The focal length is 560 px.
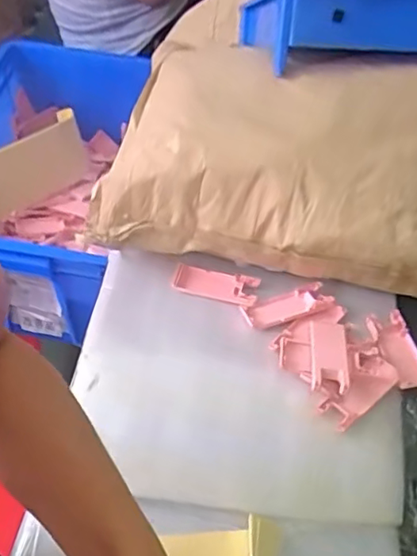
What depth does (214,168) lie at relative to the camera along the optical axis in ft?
2.09

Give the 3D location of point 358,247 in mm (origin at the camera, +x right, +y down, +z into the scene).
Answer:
(158, -26, 630)

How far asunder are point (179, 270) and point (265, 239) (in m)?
0.12

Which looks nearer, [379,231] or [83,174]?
[379,231]

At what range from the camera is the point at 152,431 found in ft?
1.88

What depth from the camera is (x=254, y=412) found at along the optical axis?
59.2 centimetres

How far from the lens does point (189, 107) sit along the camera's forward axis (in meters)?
0.70

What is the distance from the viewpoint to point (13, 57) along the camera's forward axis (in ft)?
3.95

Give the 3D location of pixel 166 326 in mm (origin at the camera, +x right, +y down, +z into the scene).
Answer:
(-51, 60, 670)

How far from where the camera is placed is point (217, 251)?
26.63 inches

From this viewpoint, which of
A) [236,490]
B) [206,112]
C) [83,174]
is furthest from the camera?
[83,174]

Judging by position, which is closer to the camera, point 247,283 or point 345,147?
point 345,147

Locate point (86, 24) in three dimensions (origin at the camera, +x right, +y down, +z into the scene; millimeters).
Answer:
(-263, -518, 1314)

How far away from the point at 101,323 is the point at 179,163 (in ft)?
0.66

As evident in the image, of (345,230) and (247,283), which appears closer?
(345,230)

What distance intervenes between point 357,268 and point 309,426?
0.610ft

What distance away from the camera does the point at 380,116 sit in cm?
65.6

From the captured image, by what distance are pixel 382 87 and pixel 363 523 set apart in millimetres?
463

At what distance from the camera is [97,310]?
2.251ft

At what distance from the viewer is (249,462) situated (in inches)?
21.72

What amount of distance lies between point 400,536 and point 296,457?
4.77 inches

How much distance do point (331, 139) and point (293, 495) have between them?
14.37 inches

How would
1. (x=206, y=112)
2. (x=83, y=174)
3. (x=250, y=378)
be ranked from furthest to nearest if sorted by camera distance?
(x=83, y=174), (x=206, y=112), (x=250, y=378)
